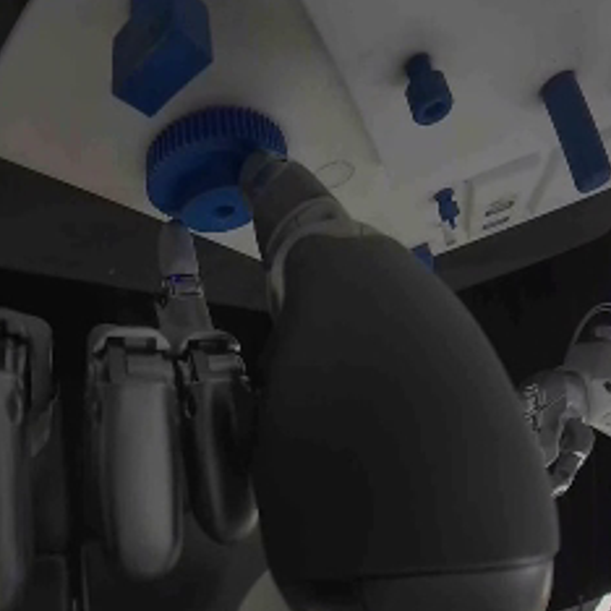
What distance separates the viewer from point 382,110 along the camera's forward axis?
114mm

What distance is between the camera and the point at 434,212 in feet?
0.857

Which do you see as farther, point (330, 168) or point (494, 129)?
point (330, 168)

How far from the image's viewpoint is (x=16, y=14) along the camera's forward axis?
0.062m

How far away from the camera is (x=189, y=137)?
11.0 centimetres

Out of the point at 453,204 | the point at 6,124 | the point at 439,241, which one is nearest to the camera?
the point at 6,124

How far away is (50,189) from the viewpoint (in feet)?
0.430

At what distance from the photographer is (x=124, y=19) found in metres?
0.073

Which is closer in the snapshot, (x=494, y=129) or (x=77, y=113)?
(x=77, y=113)

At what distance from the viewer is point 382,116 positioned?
0.385 ft

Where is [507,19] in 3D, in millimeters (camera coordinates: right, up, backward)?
(63, 67, -83)

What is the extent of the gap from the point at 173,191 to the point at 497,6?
0.121 metres

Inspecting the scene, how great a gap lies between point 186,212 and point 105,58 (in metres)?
0.060

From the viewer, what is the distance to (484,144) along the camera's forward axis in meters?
0.149

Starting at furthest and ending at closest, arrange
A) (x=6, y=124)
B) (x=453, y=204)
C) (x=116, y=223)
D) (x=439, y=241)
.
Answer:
(x=439, y=241), (x=453, y=204), (x=116, y=223), (x=6, y=124)

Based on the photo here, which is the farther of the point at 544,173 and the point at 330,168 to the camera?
the point at 544,173

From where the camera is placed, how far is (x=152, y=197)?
12.5cm

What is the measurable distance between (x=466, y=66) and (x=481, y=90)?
18mm

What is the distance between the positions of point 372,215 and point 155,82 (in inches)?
7.47

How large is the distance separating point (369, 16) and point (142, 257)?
0.638 ft

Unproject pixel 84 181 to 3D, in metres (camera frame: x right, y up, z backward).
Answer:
(-0.092, 0.042, -0.125)

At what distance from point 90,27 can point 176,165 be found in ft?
0.166

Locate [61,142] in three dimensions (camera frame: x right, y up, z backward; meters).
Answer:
(-0.088, 0.048, -0.102)
